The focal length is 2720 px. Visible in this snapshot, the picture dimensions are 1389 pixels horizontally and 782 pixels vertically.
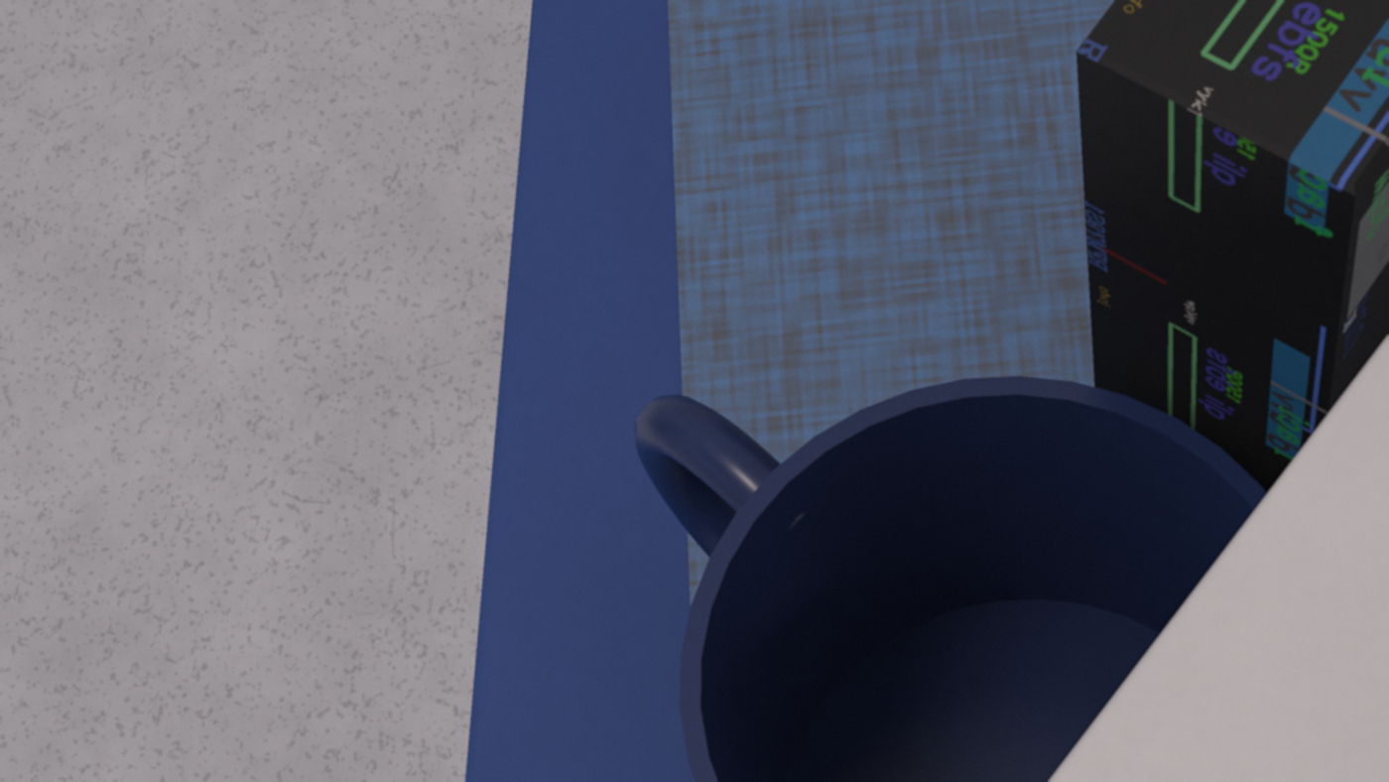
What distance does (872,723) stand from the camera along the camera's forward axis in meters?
0.469

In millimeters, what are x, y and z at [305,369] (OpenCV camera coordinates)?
(-194, -11, 1360)

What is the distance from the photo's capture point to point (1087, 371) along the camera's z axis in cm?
49.5

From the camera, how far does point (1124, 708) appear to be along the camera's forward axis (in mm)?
189

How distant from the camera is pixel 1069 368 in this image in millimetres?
496

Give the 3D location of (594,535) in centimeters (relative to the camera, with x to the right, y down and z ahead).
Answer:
(-1.8, 2.6, 49.7)

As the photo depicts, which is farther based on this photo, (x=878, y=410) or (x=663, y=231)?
(x=663, y=231)

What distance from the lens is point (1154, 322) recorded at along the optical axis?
37.9 cm

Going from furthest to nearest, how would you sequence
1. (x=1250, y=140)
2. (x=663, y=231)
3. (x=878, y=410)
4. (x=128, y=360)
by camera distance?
(x=128, y=360), (x=663, y=231), (x=878, y=410), (x=1250, y=140)

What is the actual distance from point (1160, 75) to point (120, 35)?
3.966ft

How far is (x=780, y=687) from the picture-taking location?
0.445 metres

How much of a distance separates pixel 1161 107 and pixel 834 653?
160mm

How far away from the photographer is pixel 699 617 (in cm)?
39.2

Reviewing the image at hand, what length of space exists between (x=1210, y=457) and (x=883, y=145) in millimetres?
149

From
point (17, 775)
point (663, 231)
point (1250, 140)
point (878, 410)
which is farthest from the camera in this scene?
point (17, 775)

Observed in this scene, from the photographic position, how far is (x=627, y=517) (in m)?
0.498

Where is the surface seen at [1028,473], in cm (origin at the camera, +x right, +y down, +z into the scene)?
(5.2, 1.3, 42.5)

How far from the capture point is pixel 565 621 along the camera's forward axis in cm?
49.1

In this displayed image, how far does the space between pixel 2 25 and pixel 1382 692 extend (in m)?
1.380

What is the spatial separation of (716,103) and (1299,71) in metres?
0.222

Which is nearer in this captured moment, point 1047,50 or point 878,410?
point 878,410

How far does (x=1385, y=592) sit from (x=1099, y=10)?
351mm
